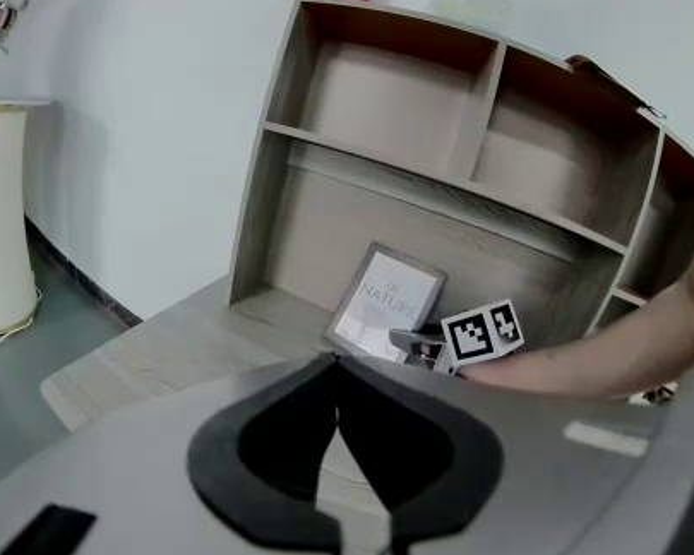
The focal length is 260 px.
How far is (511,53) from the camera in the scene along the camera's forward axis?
0.828 feet

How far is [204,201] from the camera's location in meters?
0.551

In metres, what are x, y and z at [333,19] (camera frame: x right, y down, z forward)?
(-0.015, -0.419, 0.296)

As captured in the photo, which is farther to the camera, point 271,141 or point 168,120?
point 168,120

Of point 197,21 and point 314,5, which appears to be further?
point 197,21

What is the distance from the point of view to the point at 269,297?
55.2 centimetres

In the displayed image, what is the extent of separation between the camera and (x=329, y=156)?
45.1 centimetres

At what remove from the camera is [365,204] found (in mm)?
488

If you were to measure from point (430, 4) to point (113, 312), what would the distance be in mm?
1336

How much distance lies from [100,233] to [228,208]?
2.033 feet

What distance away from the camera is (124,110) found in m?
0.503

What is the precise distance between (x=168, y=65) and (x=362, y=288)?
0.740 m

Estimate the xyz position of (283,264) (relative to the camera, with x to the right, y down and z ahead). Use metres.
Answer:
(-0.141, -0.027, 0.566)

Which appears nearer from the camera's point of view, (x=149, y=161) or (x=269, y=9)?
(x=269, y=9)

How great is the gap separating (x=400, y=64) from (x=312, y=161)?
0.254m

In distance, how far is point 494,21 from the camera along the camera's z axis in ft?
0.766

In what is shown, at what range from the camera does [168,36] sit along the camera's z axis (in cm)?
40.3

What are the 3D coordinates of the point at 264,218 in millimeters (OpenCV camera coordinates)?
(-159, -112, 472)

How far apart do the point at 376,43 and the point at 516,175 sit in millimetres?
358

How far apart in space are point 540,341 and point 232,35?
97.9cm

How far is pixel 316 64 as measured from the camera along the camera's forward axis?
0.391 metres

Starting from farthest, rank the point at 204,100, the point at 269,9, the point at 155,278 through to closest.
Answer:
the point at 155,278 > the point at 204,100 > the point at 269,9

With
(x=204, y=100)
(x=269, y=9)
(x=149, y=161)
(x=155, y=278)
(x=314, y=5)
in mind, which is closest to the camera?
(x=314, y=5)
